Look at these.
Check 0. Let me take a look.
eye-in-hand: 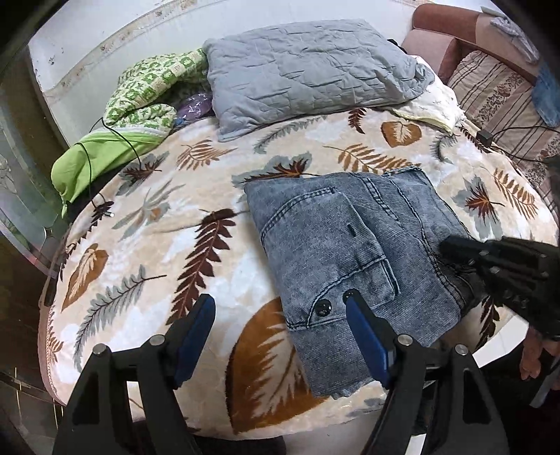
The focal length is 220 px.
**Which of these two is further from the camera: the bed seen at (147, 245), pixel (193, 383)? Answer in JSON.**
{"value": "bed seen at (147, 245)"}

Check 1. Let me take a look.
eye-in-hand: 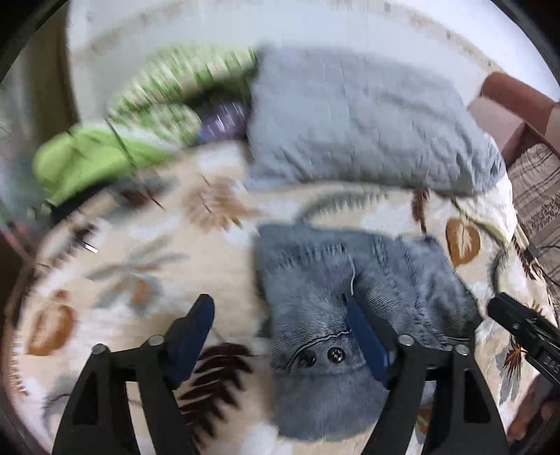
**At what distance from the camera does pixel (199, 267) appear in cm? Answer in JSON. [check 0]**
{"value_cm": 25.2}

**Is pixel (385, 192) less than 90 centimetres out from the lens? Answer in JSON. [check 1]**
{"value": true}

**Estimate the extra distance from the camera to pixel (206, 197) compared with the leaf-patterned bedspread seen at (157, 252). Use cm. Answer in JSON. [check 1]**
{"value_cm": 8.4}

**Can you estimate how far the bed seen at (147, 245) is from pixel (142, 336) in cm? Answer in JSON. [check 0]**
{"value_cm": 14.1}

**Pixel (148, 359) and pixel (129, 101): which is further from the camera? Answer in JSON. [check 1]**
{"value": "pixel (129, 101)"}

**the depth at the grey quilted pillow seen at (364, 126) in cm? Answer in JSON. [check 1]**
{"value_cm": 32.5}

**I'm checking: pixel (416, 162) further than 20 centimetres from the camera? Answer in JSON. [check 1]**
{"value": true}

